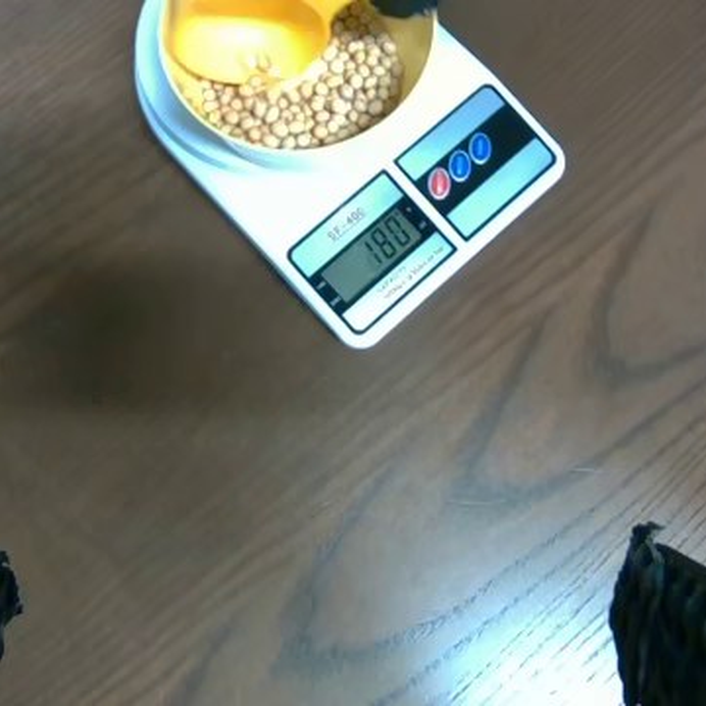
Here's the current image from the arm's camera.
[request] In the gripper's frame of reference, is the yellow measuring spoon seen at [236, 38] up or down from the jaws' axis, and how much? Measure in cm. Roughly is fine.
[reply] 7 cm up
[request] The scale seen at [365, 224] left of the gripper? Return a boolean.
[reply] false
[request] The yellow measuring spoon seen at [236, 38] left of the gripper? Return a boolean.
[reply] true
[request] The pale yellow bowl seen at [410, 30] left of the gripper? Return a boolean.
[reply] false
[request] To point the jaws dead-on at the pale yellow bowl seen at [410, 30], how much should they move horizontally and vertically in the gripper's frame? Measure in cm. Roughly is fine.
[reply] 5 cm right / 8 cm up
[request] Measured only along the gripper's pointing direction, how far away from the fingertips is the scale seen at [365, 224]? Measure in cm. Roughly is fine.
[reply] 24 cm
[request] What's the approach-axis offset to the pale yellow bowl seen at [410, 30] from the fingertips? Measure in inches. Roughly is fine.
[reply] 11 in
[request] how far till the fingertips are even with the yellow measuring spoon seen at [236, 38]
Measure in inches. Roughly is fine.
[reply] 11 in
